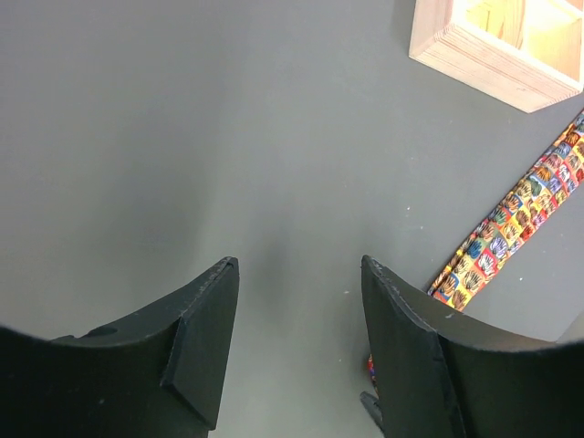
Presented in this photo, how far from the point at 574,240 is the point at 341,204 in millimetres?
275

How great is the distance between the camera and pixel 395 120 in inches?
12.19

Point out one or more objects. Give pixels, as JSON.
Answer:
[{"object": "tie", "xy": [511, 219]}]

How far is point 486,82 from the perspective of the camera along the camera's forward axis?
33.4 centimetres

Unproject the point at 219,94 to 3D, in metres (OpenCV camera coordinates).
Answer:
(-0.052, -0.093, 0.262)

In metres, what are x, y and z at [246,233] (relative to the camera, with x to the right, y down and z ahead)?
(-0.031, 0.009, 0.260)

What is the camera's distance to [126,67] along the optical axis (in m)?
0.244

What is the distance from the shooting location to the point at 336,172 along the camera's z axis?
0.287 m

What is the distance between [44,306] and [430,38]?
0.356m

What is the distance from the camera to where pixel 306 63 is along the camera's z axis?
0.941 feet

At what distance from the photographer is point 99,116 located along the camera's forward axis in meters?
0.236

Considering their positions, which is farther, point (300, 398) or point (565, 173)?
point (565, 173)

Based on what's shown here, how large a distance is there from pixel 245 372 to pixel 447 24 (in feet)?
1.047

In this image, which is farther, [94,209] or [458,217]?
[458,217]

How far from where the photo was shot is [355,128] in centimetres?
29.6

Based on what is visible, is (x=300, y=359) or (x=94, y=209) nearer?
(x=94, y=209)

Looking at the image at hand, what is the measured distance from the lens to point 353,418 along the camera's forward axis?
10.74 inches

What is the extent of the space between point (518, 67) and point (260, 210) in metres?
0.262
